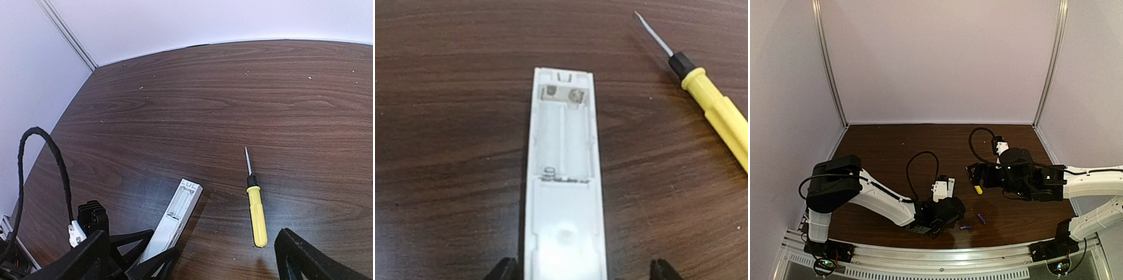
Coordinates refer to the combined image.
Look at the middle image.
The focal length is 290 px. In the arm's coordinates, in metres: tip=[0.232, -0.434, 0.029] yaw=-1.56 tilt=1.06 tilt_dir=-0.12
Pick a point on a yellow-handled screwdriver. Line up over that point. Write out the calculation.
Yellow-handled screwdriver: pixel (725, 124)
Spot straight below the gripper: (583, 273)
Offset right in the image ≈ 0.090 m
Offset up in the image ≈ 0.083 m
Image right, in the arm's axes = (cos(yaw), sin(yaw)) = (cos(-1.56), sin(-1.56)) = (0.011, -1.000)
Image up, in the arm's axes = (-sin(yaw), cos(yaw)) = (1.000, 0.011)
Move = offset right · image right + offset up · image up = 0.090 · (0.011, -1.000) + 0.083 · (1.000, 0.011) = (0.084, -0.089) m
Goal = tip + move = (0.232, -0.434) + (0.084, -0.089) = (0.316, -0.523) m
Length of the move = √(0.084² + (-0.089)²) = 0.122 m
Lined up before the move (within 0.02 m)? 0.122 ≥ 0.02, so no
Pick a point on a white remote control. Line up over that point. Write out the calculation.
White remote control: pixel (564, 210)
Spot straight below the gripper: (583, 273)
Offset right in the image ≈ -0.008 m
Offset up in the image ≈ 0.023 m
Image right, in the arm's axes = (cos(yaw), sin(yaw)) = (cos(-1.56), sin(-1.56)) = (0.011, -1.000)
Image up, in the arm's axes = (-sin(yaw), cos(yaw)) = (1.000, 0.011)
Move = offset right · image right + offset up · image up = -0.008 · (0.011, -1.000) + 0.023 · (1.000, 0.011) = (0.023, 0.008) m
Goal = tip + move = (0.232, -0.434) + (0.023, 0.008) = (0.255, -0.426) m
Length of the move = √(0.023² + 0.008²) = 0.024 m
Lined up before the move (within 0.02 m)? 0.024 ≥ 0.02, so no
